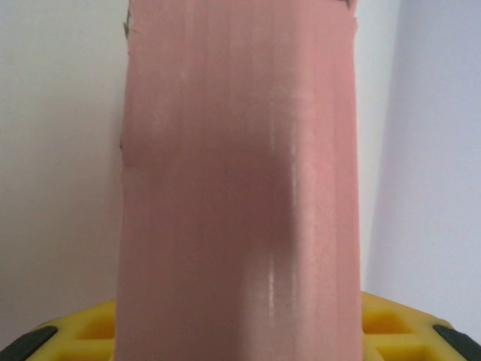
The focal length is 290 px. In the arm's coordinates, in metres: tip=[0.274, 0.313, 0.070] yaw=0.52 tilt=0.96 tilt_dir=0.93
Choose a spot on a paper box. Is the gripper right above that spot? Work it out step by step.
Paper box: at (240, 189)
Going straight down, the gripper lands at: (135, 251)
Offset right in the picture ~ -0.034 m, ignoring height (the point only appears right of the landing spot because of the viewpoint)
Offset up in the picture ~ 0.039 m
Picture right, in the arm's axes = (cos(yaw), sin(yaw)) = (cos(0.52), sin(0.52)) = (0.868, 0.497)
Picture up, in the arm's axes = (-sin(yaw), cos(yaw)) = (-0.497, 0.868)
Move = offset right * picture right + offset up * picture up = -0.034 * (0.868, 0.497) + 0.039 * (-0.497, 0.868) = (-0.049, 0.017) m
Target = tip + move = (0.274, 0.313) + (-0.049, 0.017) = (0.225, 0.330) m
Distance to move = sqrt((-0.049)**2 + 0.017**2) = 0.052 m
Lined up (within 0.02 m)? 0.052 >= 0.02, so no
